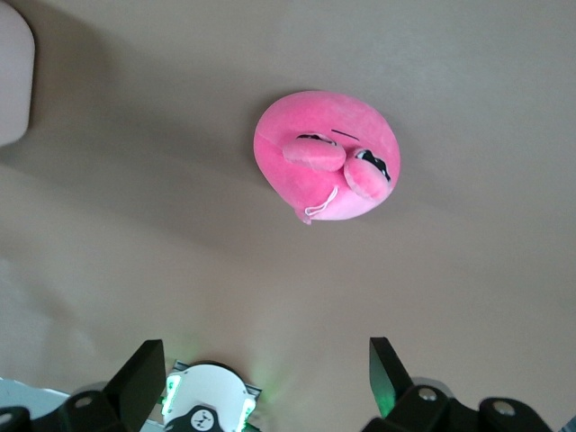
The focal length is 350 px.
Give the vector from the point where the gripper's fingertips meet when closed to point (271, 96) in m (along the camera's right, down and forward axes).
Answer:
(-0.016, -0.228, 0.322)

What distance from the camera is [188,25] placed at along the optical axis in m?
0.458

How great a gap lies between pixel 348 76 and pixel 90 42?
359 mm

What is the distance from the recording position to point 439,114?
1.563 feet

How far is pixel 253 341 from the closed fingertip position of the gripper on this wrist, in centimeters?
53.3

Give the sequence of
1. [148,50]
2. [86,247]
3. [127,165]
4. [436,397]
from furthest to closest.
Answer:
1. [86,247]
2. [127,165]
3. [148,50]
4. [436,397]

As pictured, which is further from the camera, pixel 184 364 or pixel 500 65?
pixel 184 364

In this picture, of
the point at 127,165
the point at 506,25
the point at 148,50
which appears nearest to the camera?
the point at 506,25

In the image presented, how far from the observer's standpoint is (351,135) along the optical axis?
0.391 metres

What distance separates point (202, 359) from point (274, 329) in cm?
17.0

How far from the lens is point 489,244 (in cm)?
54.5

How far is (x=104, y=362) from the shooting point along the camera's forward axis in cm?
72.1

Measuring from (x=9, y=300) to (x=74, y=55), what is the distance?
49.9 cm

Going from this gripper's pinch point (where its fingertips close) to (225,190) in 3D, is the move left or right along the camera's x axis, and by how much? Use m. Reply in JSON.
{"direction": "left", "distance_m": 0.091}

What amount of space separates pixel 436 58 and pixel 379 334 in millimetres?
458

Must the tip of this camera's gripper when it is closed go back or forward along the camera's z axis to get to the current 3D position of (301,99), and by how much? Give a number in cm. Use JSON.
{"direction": "forward", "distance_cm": 24.3}

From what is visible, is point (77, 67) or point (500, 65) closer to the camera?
point (500, 65)

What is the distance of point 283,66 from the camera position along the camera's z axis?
46.9 centimetres

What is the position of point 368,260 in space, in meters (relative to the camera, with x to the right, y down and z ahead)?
(0.129, 0.071, 0.575)

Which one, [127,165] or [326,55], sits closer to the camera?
[326,55]

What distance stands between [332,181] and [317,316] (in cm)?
33.6

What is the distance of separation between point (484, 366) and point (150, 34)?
78.0cm

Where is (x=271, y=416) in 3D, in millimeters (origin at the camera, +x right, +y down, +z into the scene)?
(-41, 427, 743)

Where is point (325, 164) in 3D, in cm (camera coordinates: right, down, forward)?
(3.3, -5.0, 33.1)

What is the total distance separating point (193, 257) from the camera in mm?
600

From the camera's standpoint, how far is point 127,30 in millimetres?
466

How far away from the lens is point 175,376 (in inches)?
27.64
